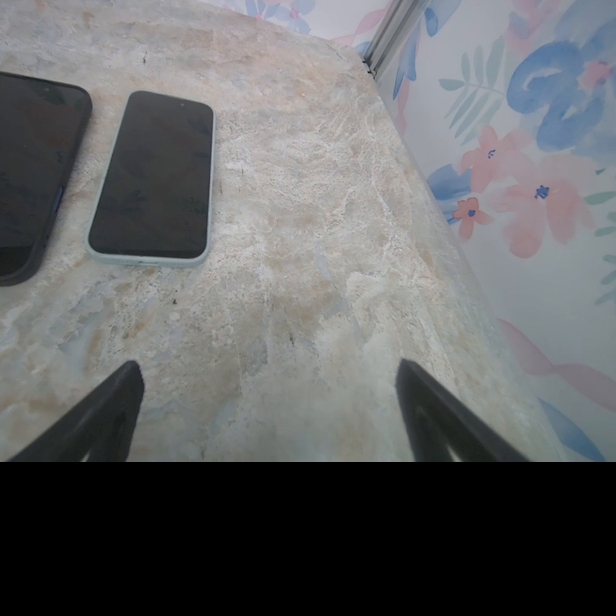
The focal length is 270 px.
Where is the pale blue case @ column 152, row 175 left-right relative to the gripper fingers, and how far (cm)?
8.2 cm left.
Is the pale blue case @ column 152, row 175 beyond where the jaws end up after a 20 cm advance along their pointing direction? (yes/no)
No.
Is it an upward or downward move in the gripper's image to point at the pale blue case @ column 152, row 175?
Up.
